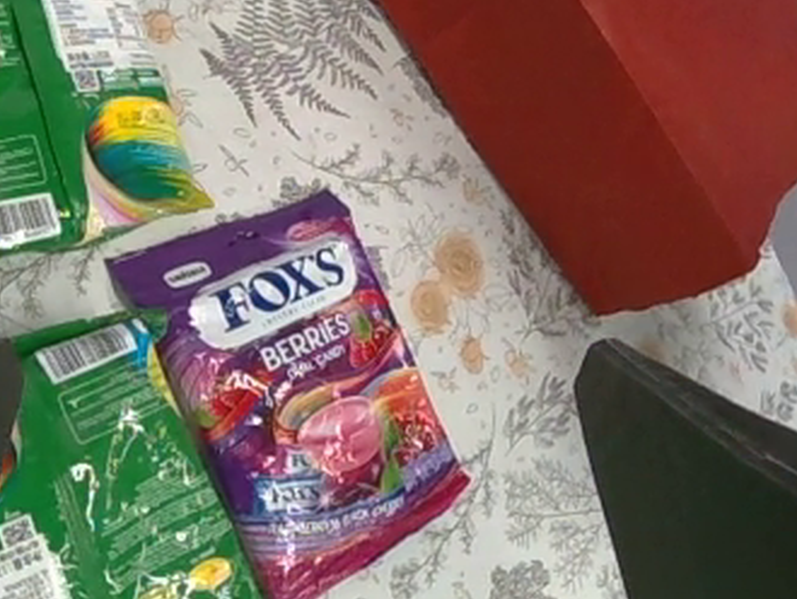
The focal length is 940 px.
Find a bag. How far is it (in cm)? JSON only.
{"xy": [614, 18], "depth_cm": 52.2}
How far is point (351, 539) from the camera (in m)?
0.422
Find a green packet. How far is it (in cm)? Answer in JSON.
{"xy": [25, 90], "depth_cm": 39.0}
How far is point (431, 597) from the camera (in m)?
0.468
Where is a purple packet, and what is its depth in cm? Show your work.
Position in the image: (288, 361)
Edge pixels: (222, 225), (378, 555)
Apparent size = sqrt((378 - 222)**2 + (555 - 225)**2) = 365 px
Actual size ~ 17.0 cm
Distance from the camera = focal length * actual size / apparent size = 940 * 17.0 / 365 = 43.8 cm
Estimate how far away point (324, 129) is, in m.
0.526
